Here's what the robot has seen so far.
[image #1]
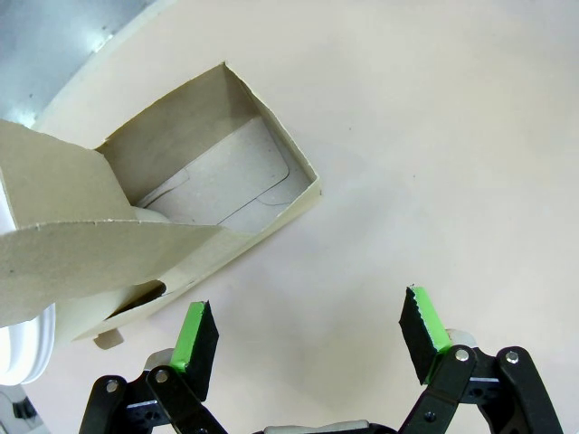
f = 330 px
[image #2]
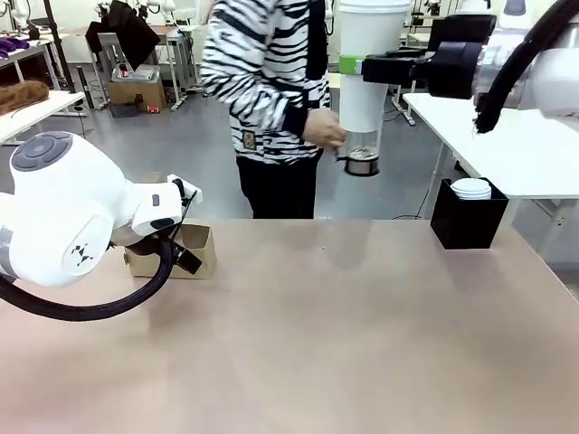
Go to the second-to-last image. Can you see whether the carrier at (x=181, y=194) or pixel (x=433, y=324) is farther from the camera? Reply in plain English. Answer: It's the carrier at (x=181, y=194).
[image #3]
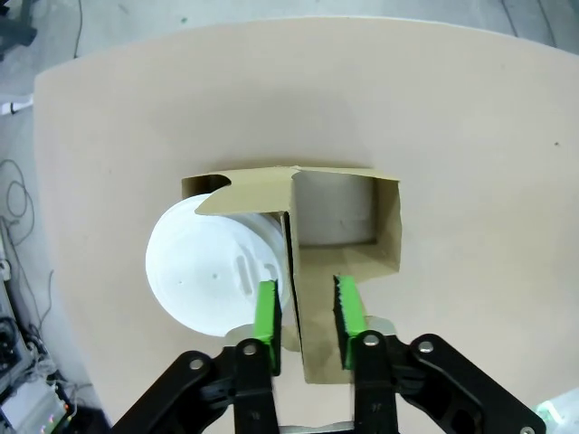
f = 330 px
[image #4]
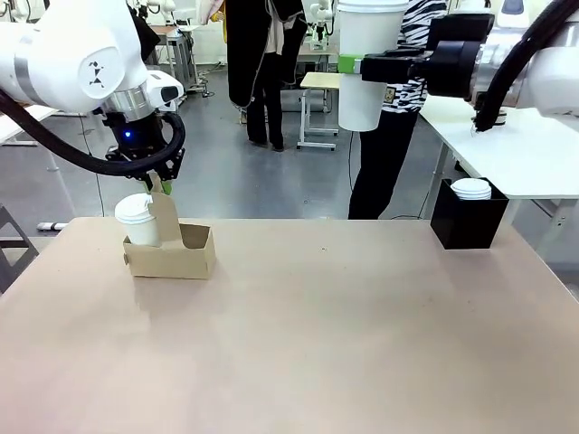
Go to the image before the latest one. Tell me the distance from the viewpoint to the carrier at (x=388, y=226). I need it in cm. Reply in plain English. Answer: Depth: 31.3 centimetres.
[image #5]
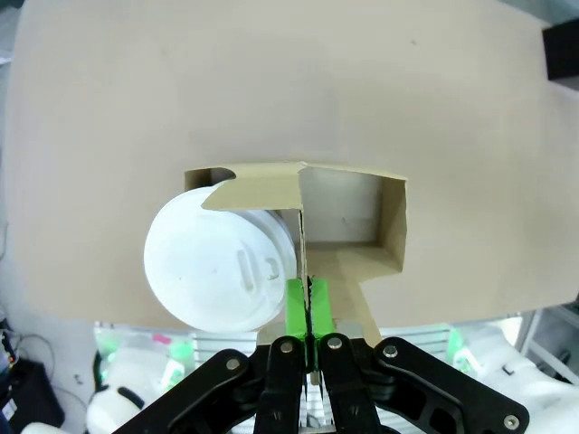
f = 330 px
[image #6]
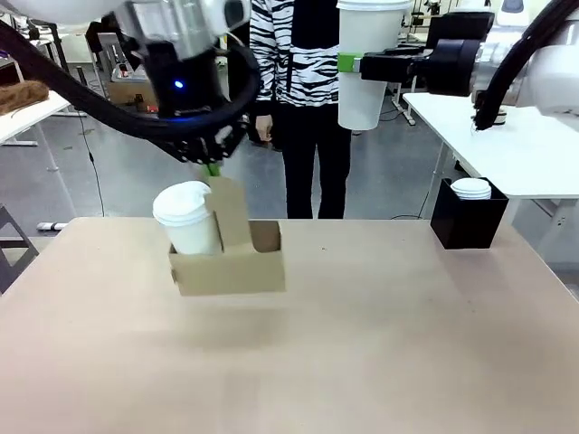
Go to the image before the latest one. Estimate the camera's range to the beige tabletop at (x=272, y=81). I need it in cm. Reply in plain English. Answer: Close to 43.0 centimetres.
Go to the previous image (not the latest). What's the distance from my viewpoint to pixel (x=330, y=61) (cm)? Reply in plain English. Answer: About 42.7 centimetres.
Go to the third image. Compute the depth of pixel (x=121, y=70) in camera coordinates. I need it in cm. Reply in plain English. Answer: About 32.0 centimetres from the camera.
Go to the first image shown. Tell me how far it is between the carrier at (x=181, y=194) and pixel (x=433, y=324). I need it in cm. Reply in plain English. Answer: Estimated: 21.1 centimetres.
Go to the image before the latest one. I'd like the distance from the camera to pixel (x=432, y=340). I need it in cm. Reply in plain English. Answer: Close to 70.2 centimetres.
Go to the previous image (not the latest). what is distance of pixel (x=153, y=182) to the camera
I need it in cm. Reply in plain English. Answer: Close to 44.7 centimetres.
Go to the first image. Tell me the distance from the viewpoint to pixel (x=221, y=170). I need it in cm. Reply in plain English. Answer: 25.0 centimetres from the camera.
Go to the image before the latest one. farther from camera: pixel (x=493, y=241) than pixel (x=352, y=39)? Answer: Yep
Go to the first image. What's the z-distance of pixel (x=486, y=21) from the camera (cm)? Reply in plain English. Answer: That's 22.5 centimetres.
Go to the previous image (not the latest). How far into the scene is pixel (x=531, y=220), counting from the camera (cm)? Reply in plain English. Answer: Roughly 49.5 centimetres.
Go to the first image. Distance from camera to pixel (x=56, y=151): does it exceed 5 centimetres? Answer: Yep
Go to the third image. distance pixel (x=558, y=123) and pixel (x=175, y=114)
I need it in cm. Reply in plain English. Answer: It comes to 48.2 centimetres.
